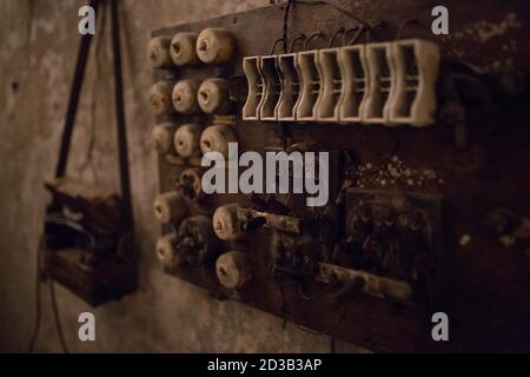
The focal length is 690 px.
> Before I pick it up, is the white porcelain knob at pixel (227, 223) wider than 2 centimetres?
Yep.
